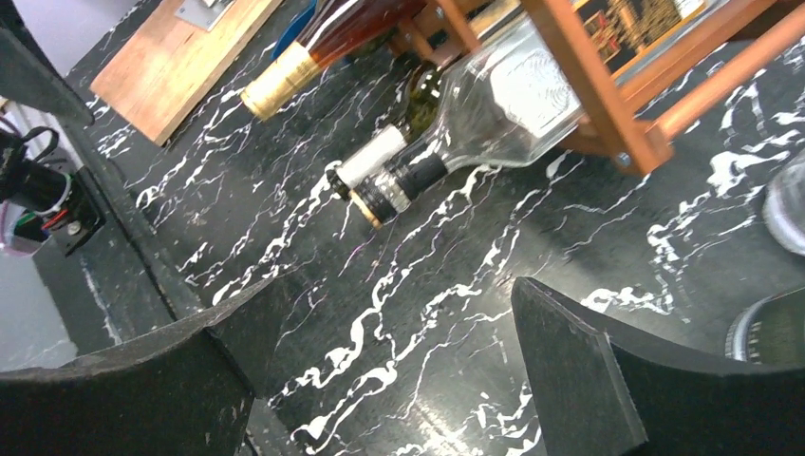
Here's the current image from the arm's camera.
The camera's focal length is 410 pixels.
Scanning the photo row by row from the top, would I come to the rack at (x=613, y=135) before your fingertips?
Yes.
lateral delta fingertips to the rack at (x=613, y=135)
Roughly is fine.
10 centimeters to the right.
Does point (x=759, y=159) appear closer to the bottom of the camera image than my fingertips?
No.
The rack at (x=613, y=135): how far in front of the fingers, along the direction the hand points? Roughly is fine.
About 8 centimeters.
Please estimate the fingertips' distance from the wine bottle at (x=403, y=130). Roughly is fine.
About 20 centimeters.
